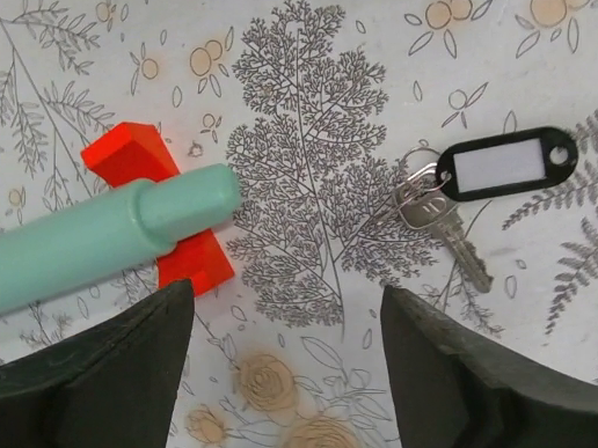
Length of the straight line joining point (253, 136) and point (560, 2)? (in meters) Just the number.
0.121
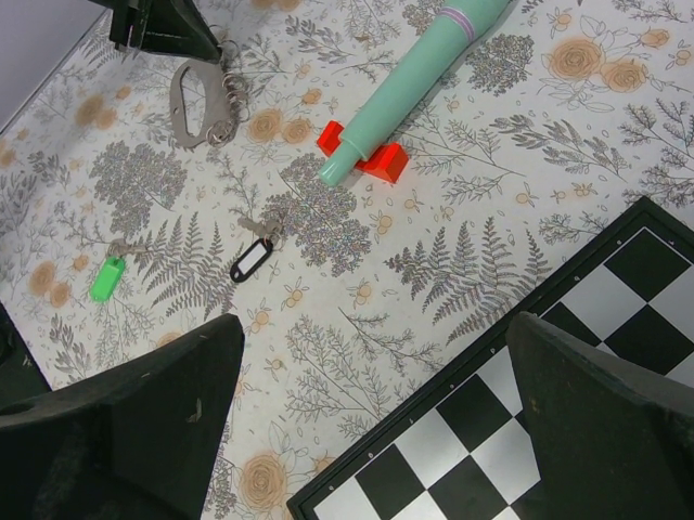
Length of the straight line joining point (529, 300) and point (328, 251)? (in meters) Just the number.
0.171
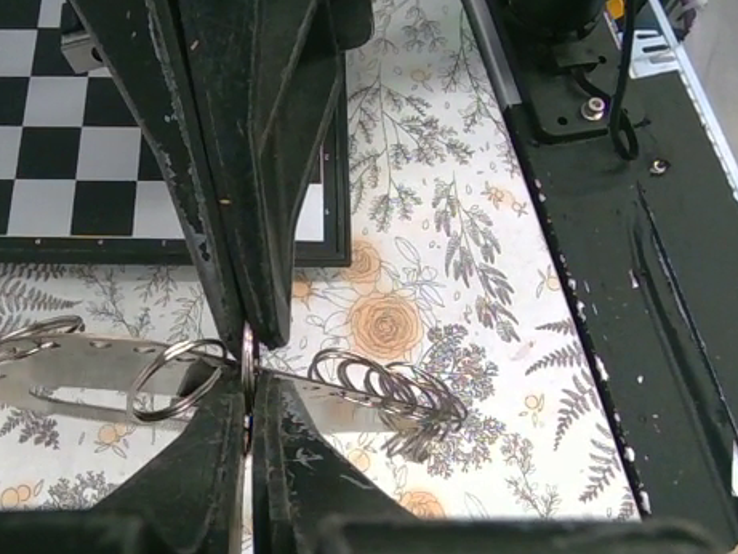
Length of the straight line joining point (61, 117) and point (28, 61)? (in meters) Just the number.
0.048
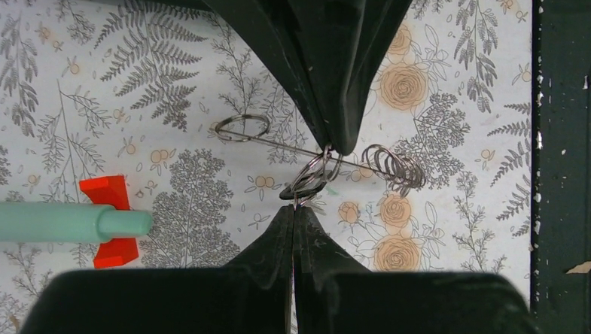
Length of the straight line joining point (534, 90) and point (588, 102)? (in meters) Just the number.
0.045
